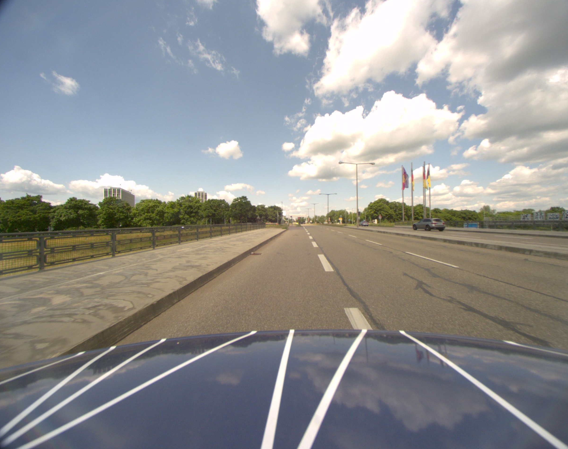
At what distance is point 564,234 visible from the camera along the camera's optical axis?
17.4 m

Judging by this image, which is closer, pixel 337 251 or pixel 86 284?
pixel 86 284

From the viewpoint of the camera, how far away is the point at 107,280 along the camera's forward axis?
5.62m

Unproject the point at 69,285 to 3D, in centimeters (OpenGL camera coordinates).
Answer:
(-500, -142, -524)

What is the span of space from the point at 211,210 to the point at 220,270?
6891 centimetres

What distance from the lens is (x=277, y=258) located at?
9.76 m

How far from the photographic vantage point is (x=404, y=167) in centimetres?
6837

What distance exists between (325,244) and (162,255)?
9214mm

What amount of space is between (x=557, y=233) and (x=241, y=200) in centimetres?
6382

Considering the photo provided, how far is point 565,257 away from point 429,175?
72.6 metres

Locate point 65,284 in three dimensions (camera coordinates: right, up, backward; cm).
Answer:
(-519, -144, -535)

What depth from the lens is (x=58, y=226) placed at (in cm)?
7857

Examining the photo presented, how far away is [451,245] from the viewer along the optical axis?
11.1m

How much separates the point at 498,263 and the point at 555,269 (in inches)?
48.6

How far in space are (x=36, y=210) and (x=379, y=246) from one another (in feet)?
338

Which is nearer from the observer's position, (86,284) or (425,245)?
(86,284)

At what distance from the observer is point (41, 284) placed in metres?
5.38

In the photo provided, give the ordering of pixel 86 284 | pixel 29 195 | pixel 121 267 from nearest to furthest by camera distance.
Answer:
1. pixel 86 284
2. pixel 121 267
3. pixel 29 195

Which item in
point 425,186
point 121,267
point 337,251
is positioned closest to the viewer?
point 121,267

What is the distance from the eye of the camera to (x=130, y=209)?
262 feet

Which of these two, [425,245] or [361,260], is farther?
[425,245]

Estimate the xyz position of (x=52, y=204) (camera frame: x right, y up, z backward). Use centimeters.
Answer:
(-7760, 688, -7511)

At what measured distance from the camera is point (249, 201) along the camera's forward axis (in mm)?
71519
